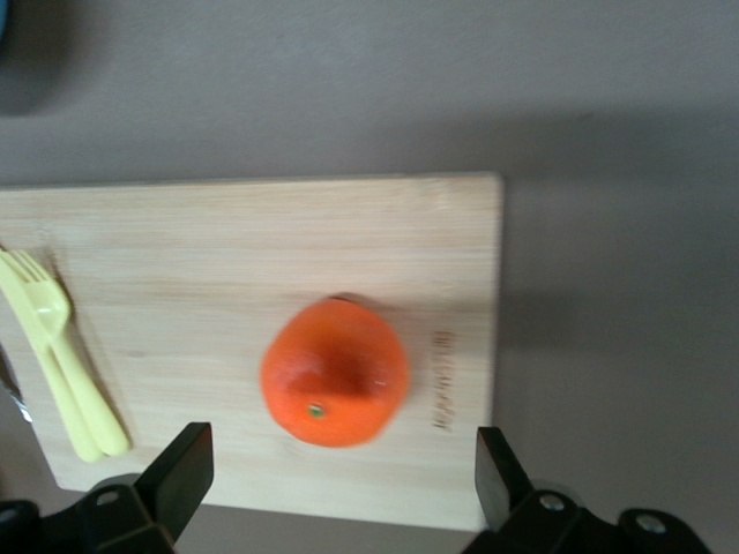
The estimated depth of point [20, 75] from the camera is 24.1 centimetres.
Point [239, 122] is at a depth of 23.3 centimetres.
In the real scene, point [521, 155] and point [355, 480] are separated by 23.1 centimetres, point to point.
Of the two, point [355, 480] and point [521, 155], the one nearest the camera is point [521, 155].
